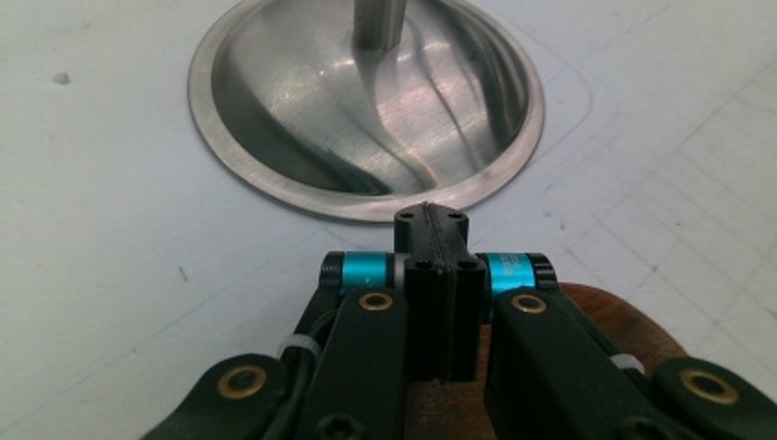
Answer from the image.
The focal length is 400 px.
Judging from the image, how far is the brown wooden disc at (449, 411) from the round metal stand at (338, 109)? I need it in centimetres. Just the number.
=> 11.1
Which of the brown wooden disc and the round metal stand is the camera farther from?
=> round metal stand
